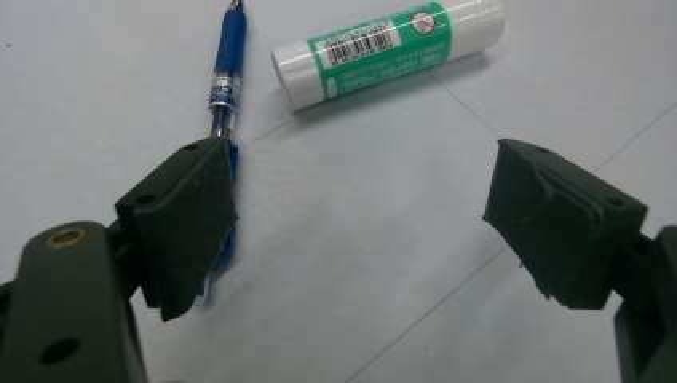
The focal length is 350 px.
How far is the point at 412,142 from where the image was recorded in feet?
0.465

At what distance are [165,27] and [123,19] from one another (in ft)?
0.082

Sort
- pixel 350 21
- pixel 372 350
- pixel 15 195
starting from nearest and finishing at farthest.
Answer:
1. pixel 372 350
2. pixel 15 195
3. pixel 350 21

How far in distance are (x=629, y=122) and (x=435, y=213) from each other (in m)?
0.092

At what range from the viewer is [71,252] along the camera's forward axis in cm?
6.2

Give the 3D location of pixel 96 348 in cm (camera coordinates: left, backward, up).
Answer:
(3.2, -4.5, -2.1)

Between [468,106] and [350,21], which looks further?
[350,21]

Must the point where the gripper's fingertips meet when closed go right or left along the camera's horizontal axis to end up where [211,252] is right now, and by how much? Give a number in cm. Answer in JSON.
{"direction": "left", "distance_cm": 3.7}

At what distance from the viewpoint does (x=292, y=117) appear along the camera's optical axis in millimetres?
149

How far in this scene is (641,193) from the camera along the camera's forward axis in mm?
128

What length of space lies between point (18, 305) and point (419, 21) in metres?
0.144

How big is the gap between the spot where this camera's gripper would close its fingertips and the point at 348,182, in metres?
0.027

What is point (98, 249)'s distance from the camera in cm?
6.3

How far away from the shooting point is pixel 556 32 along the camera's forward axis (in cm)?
16.4

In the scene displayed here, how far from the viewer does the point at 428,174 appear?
0.443 feet

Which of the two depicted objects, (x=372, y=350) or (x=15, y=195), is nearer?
(x=372, y=350)

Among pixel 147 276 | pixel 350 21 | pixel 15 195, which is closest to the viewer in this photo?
pixel 147 276

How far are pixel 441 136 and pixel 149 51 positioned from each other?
146mm

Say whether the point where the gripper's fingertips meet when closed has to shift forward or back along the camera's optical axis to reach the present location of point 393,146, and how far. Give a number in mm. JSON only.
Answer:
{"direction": "forward", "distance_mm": 33}

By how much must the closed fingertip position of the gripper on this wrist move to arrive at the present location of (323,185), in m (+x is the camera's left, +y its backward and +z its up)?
(0.011, -0.027, -0.002)

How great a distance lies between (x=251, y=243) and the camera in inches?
4.95

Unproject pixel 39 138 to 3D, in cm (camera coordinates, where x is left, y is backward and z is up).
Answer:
(13.0, -14.9, 2.3)

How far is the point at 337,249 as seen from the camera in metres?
0.124

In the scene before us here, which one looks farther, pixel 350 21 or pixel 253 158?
pixel 350 21

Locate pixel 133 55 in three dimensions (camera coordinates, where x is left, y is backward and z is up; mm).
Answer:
(101, -169, 67)

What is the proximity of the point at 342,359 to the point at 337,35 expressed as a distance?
0.117m

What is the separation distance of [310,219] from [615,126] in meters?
0.129
